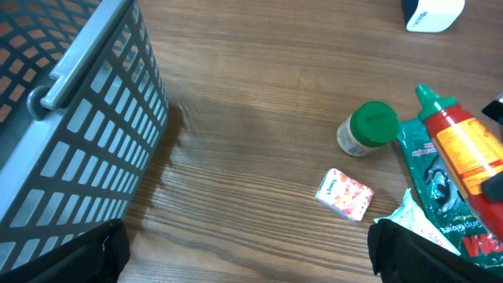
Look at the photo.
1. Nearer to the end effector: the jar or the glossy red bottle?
The glossy red bottle.
